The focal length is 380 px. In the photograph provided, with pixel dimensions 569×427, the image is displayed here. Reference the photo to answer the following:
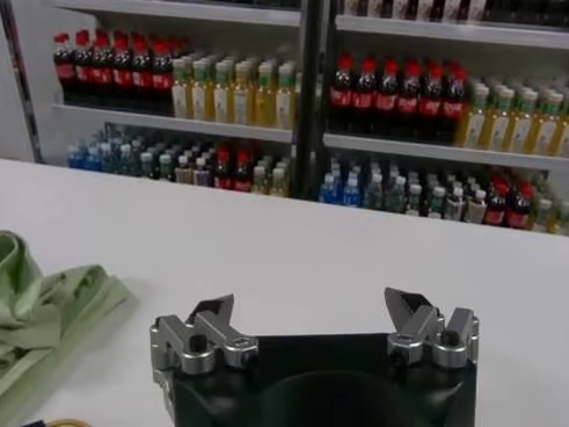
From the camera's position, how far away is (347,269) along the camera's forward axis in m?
0.450

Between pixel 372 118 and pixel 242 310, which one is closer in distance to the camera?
pixel 242 310

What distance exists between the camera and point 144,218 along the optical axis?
53.2 cm

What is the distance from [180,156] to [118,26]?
632 mm

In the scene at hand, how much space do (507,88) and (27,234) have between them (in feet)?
4.210

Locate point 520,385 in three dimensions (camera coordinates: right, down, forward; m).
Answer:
(0.205, 0.149, 0.318)

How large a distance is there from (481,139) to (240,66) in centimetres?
81.7

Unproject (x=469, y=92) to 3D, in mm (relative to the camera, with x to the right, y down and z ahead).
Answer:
(590, -384, 1194)

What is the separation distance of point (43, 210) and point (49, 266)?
0.146 m

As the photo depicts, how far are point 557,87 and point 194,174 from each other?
131.0 cm

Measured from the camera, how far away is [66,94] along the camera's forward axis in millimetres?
1402

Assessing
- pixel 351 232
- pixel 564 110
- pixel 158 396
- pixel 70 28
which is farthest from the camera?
pixel 70 28

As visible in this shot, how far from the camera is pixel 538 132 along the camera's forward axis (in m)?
1.161

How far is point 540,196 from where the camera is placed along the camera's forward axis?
124.5 centimetres

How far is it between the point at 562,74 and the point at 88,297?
1.696 m

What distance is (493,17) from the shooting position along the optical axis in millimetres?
1108

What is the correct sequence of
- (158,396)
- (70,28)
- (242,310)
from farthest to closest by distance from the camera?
(70,28) → (242,310) → (158,396)

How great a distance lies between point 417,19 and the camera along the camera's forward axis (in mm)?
1135

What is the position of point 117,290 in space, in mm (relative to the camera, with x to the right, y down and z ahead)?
(-170, 79, 395)

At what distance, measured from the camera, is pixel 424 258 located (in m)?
0.485

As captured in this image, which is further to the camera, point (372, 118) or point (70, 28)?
point (70, 28)

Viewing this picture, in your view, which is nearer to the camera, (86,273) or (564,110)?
(86,273)

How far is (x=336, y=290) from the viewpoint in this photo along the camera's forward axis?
417 millimetres
